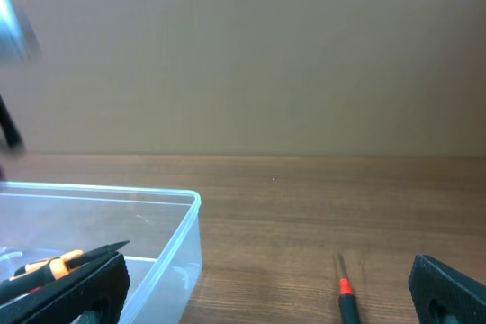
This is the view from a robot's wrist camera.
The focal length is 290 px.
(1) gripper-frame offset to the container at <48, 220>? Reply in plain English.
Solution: Measured from the fingertips in the tool frame, the container at <48, 220> lies 27.7 cm left, 14.5 cm down and 22.2 cm forward.
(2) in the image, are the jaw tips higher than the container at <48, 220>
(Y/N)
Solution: N.
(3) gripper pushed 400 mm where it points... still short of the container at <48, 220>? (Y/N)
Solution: N.
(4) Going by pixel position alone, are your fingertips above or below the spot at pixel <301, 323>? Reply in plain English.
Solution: In the photo, the fingertips are above the spot at pixel <301, 323>.
